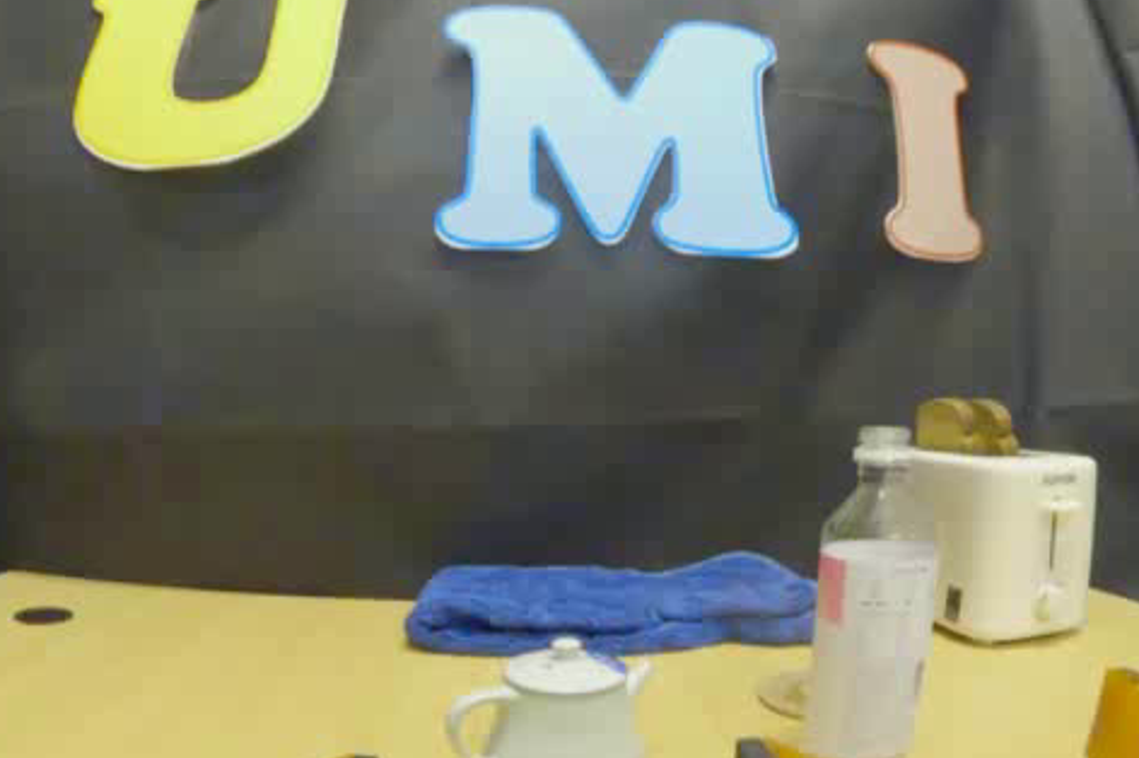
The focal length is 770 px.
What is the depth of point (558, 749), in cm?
34.5
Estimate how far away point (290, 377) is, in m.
0.734
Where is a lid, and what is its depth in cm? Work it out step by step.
Location: (563, 667)
Edge pixels: (505, 666), (623, 666)
Size in pixels = 623 - 505 = 118 px
Real size ~ 5.9 cm
Distance = focal length * real size / size in pixels = 770 * 5.9 / 118 = 38.5 cm
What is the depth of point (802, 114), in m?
0.775
